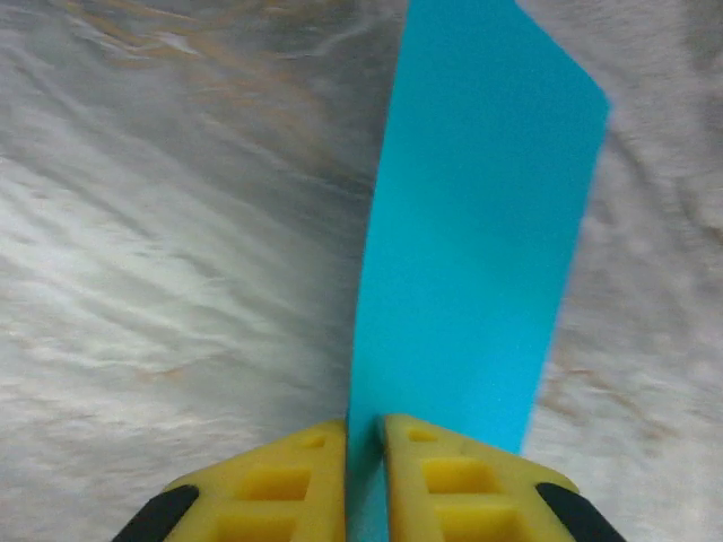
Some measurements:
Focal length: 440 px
From the camera's point of view, how much farther is the spot at (615, 314) than the cyan paper @ (475, 226)? A rough figure will do.
Answer:
Subtracting the depth of the cyan paper @ (475, 226) from that of the spot at (615, 314) gives 3 centimetres.
How far would I have to move to get from the spot at (149, 245) to the cyan paper @ (475, 226) in a straight line? A rough figure will do.
Answer:
Measured point to point, the spot at (149, 245) and the cyan paper @ (475, 226) are 9 centimetres apart.
What depth would a depth sensor at the camera report for the spot at (149, 245)? A rough figure will do.
Answer:
The depth of the spot at (149, 245) is 12 centimetres.
Along the optical axis, what's the offset from the spot at (175, 517) to the spot at (686, 40)? A rough figure will do.
Answer:
The depth of the spot at (686, 40) minus the depth of the spot at (175, 517) comes out to 10 centimetres.
